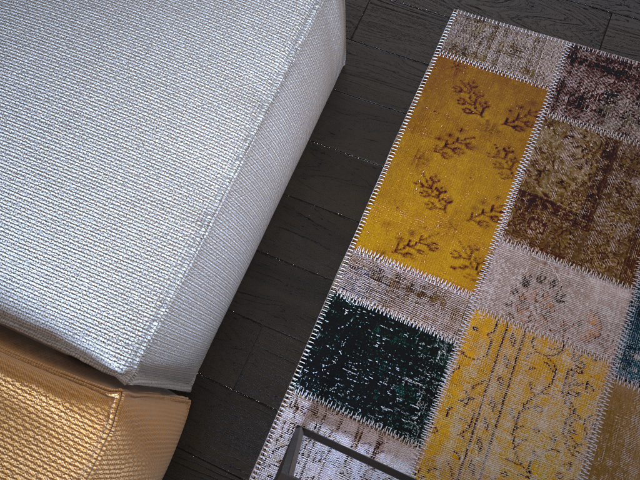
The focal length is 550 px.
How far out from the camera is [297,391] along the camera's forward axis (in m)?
1.16

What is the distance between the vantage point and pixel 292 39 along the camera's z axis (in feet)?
3.35

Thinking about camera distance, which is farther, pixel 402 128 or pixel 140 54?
pixel 402 128

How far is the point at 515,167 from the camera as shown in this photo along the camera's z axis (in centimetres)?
127

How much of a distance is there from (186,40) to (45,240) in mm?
425

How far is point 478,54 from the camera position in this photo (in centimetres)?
137

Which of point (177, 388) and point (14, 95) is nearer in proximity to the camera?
point (14, 95)

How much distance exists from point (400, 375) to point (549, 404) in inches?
11.8

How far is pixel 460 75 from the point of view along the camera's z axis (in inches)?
53.4

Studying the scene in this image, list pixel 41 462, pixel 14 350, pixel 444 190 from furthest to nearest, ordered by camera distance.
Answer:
pixel 444 190
pixel 14 350
pixel 41 462

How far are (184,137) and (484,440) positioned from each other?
0.82 meters

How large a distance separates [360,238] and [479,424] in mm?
460

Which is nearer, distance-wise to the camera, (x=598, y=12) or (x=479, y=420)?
(x=479, y=420)

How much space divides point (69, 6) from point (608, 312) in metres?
1.22

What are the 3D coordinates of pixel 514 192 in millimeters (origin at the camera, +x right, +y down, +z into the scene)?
(439, -116, 1254)

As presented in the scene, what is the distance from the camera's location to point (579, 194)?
49.0 inches

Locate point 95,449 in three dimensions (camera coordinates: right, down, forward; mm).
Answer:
(-331, 304, 819)

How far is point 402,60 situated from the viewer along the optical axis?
4.57ft

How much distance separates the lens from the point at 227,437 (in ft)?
3.78

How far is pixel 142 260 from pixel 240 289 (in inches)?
14.6

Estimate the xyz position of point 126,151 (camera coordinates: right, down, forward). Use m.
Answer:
(-0.33, -0.16, 0.94)

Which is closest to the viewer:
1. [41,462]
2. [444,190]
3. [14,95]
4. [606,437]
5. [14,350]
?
[41,462]

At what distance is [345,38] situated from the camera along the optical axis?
143 cm
